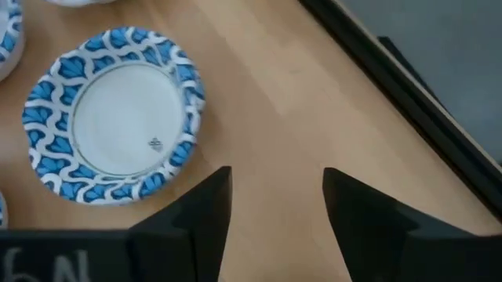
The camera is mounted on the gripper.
Input: Relative to the hand, does the top bowl at 114,106 fall on the left or right?
A: left
B: right
Output: A
Input: Quick check: fingertips to the top bowl at 114,106, along the approach axis, how far?
A: 3.0 in
B: 4.5 in
C: 10.6 in
D: 6.9 in
Output: D
